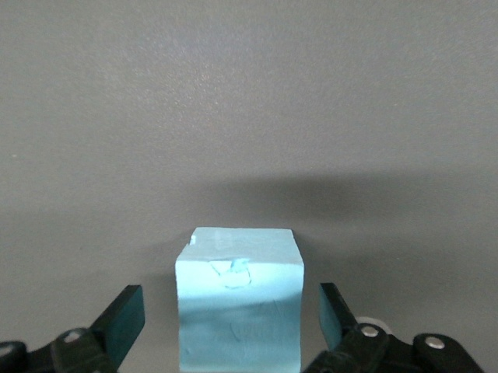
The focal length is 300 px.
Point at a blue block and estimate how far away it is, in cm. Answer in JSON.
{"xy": [239, 276], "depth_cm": 13.7}
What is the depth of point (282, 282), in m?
0.14
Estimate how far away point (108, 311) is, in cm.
12.3
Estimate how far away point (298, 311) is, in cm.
13.9
